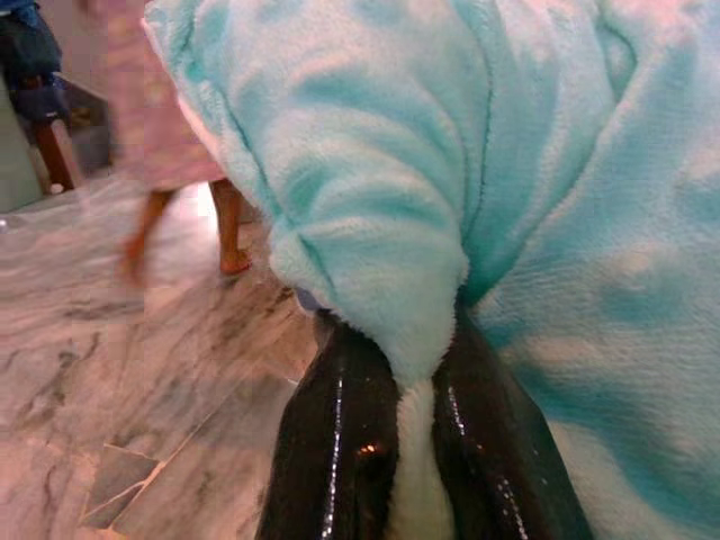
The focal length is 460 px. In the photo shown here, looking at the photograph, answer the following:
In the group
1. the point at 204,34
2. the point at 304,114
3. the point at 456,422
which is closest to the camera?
the point at 456,422

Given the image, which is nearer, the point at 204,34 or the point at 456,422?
the point at 456,422

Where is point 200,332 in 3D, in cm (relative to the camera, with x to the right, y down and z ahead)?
(-34.5, 13.1, 97.4)

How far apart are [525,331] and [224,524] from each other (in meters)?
0.644

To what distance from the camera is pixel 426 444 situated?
63 mm

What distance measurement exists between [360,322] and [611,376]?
0.045 metres

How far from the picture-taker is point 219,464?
68.4 cm

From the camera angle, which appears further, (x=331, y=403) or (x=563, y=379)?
(x=563, y=379)

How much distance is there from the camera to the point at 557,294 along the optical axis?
0.283 feet

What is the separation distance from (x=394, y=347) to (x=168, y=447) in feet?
2.537

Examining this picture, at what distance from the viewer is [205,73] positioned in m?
0.101

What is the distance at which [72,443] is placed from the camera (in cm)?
74.7

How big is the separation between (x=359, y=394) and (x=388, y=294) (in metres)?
0.014

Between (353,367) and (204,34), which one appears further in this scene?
(204,34)

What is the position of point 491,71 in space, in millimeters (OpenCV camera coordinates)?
(26, -41, 92)

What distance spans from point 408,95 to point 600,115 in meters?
0.042

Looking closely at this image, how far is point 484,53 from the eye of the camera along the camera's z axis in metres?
0.092

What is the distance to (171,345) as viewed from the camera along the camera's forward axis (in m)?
0.941

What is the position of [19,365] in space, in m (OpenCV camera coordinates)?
(-0.700, 0.191, 0.928)

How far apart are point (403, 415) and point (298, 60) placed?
65 mm

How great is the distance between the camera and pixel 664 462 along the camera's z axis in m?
0.073

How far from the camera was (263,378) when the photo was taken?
0.828 m

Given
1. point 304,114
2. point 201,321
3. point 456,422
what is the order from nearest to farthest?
point 456,422 < point 304,114 < point 201,321
